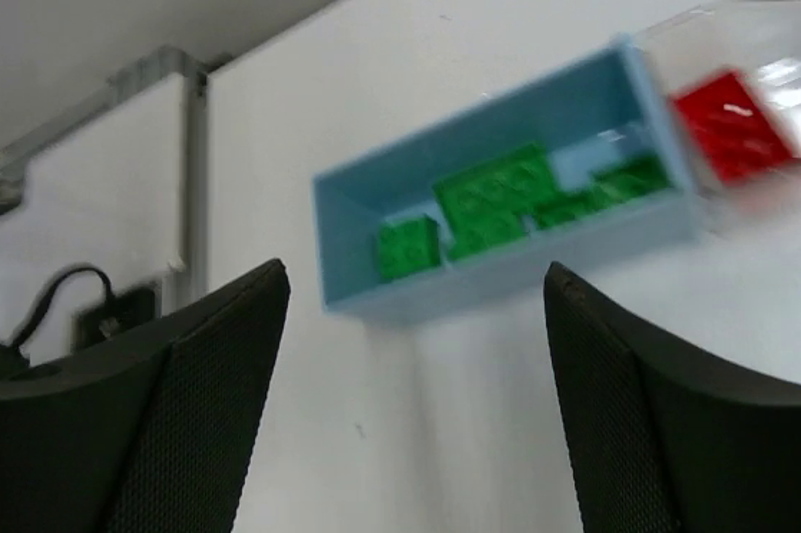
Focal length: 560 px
Would the centre of the photo get closer to the light blue container near (598, 113) if the light blue container near (598, 113) were nudged slightly leftward? yes
If a pan meant to centre the light blue container near (598, 113) went the right way but far too far, which edge of the view would the light blue container near (598, 113) drift toward, left or right? left
